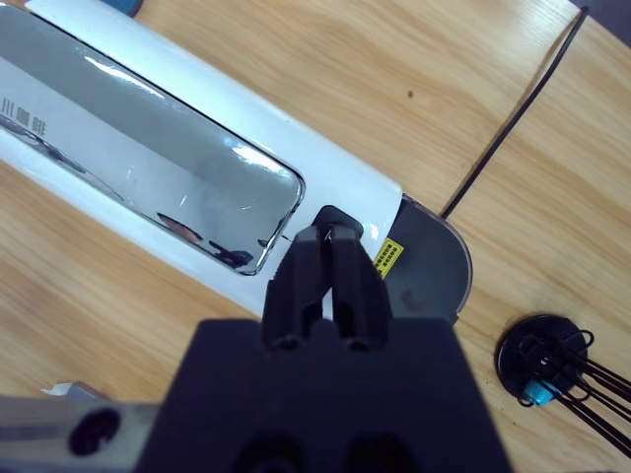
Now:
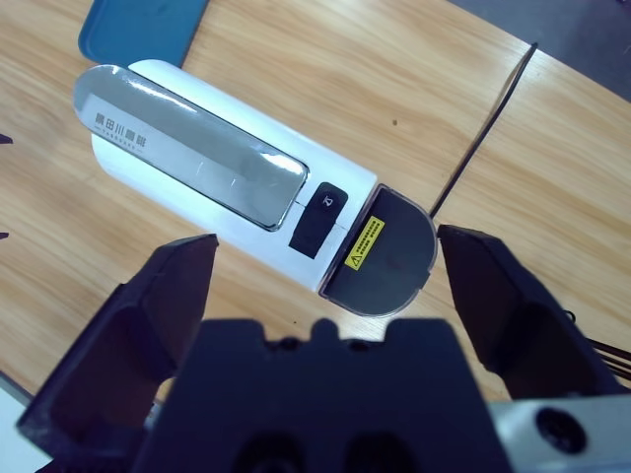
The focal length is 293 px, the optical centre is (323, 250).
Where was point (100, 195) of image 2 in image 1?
hidden
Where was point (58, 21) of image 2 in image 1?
out of view
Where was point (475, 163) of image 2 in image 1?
[503, 152]
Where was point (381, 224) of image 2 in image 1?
[398, 249]
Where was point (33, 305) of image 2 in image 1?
out of view
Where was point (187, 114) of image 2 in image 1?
[109, 83]
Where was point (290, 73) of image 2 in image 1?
[281, 20]
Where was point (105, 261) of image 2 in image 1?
[52, 251]
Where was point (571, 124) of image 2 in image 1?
[616, 112]
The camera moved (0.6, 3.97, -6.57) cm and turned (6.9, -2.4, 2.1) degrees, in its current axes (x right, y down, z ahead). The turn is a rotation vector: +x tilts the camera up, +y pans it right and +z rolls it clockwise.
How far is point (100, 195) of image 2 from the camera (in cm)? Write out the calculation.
In image 1: hidden, so can't triangulate
Depth ≈ 42.6 cm
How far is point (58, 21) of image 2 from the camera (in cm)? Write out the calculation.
In image 1: out of view, so can't triangulate
Depth ≈ 43.2 cm
